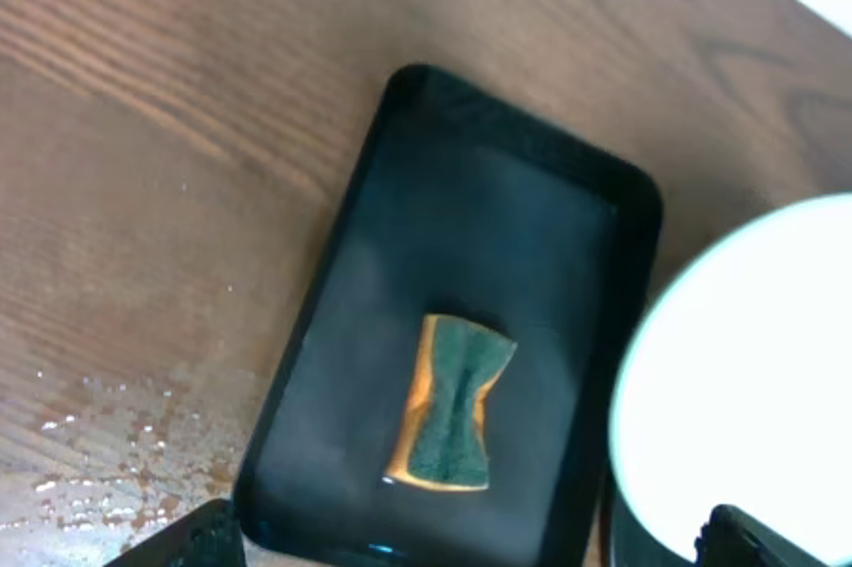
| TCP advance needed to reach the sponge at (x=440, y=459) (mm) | 189 |
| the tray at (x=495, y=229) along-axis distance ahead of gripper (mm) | 303 |
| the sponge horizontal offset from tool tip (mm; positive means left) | 17 |
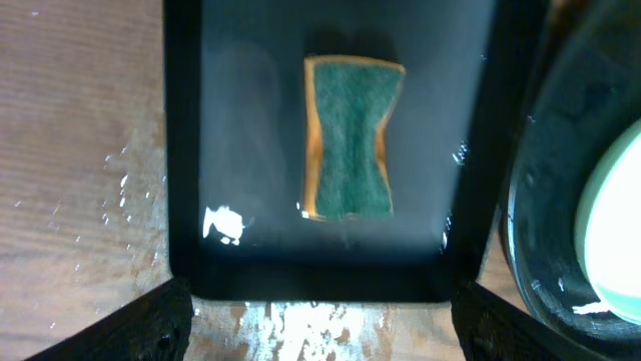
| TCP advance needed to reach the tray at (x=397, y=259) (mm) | 119 |
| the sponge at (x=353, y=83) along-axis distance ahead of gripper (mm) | 105 |
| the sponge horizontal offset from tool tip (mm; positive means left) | -16 |
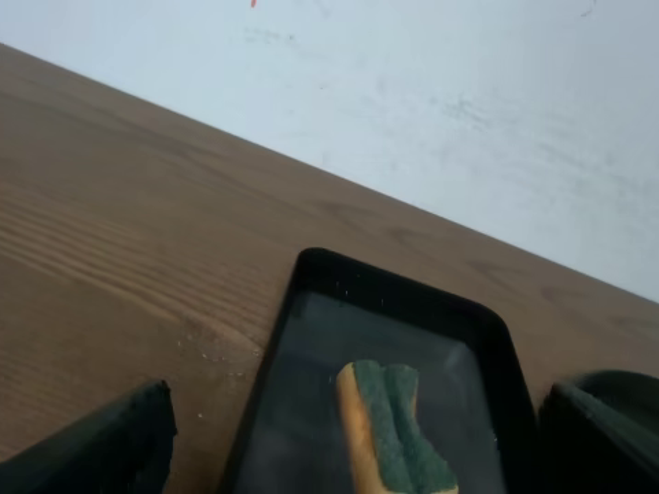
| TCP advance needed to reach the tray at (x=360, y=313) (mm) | 249 |
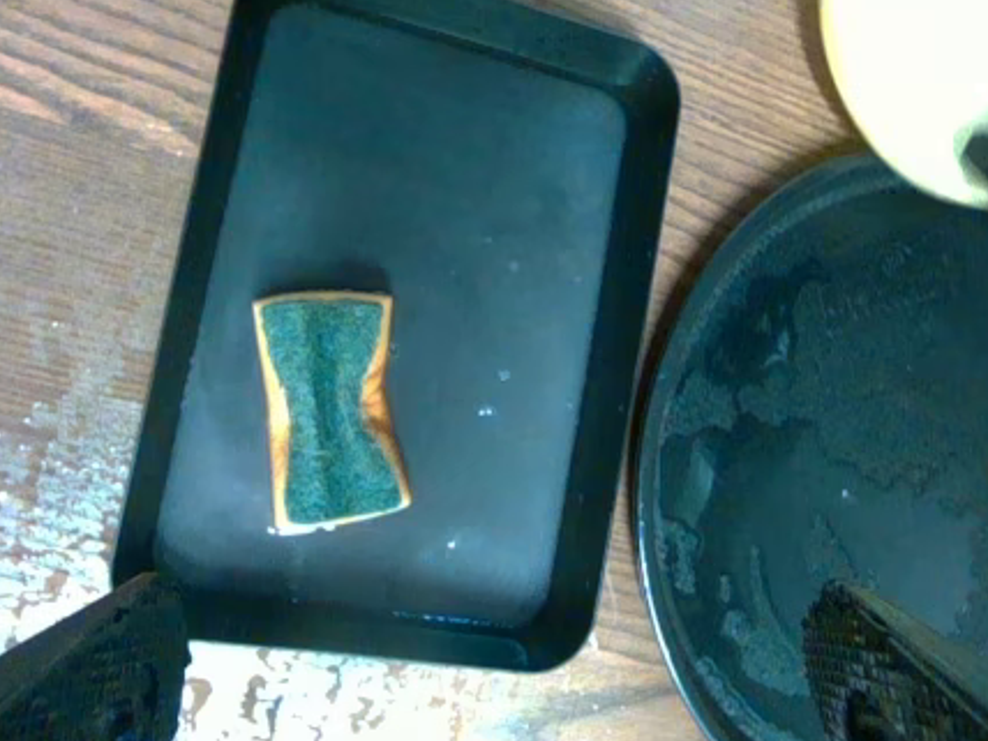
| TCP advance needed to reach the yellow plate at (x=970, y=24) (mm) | 364 |
